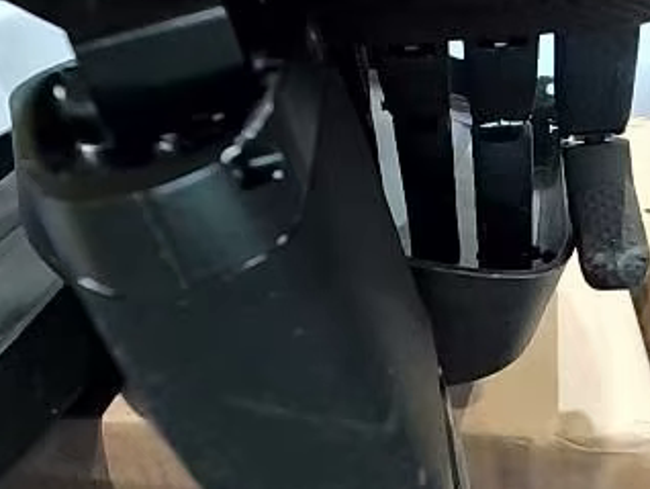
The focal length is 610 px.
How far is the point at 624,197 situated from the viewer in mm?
110

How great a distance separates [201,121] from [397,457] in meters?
0.046

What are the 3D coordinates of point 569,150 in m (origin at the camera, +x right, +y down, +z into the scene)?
(0.048, -0.018, 0.113)

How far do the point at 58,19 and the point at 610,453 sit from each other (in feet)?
0.494

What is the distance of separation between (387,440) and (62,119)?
0.049 m

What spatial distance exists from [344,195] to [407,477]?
39mm

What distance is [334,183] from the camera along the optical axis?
0.061 meters

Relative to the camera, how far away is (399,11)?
64mm

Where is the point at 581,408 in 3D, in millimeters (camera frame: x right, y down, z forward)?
(68, 43, 155)

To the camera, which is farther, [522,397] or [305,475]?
[522,397]

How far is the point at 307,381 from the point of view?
6.6 centimetres

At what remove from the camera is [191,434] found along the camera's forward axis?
7.0 cm

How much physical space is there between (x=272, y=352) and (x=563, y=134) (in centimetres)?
7.9

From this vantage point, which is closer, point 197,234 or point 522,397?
point 197,234

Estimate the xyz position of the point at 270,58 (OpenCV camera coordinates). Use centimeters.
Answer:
(-0.5, -1.8, 5.8)

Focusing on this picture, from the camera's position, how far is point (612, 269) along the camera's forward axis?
109 mm

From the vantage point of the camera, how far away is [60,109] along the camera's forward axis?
6.2 centimetres

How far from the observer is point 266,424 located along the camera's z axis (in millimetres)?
69

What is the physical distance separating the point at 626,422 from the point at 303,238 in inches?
5.20

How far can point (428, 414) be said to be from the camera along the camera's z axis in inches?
3.14
